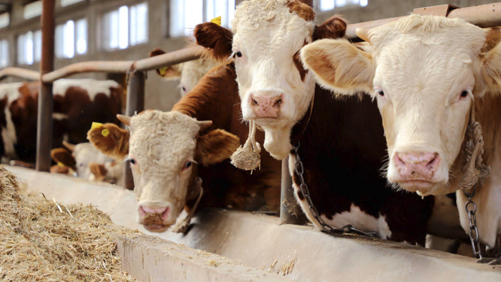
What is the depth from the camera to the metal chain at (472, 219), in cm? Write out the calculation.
Opposite edges: (469, 191), (476, 258)
True size across the view ≈ 27.2 cm
Size in pixels = √((476 − 469)² + (258 − 191)²) = 67 px
Focal length ≈ 580 px
Distance = focal length × true size ÷ size in pixels = 580 × 27.2 ÷ 67 = 235.5 cm
